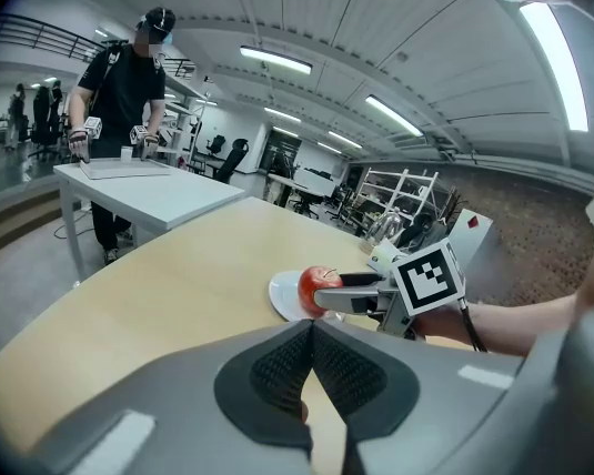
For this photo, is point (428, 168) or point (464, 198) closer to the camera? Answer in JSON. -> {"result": "point (464, 198)"}
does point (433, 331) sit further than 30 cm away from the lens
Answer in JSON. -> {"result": false}
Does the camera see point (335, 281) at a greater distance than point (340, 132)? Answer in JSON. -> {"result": false}
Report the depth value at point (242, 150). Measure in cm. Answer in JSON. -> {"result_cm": 188}
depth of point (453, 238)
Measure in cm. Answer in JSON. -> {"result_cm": 183}
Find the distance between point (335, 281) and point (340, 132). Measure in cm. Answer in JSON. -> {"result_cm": 554}
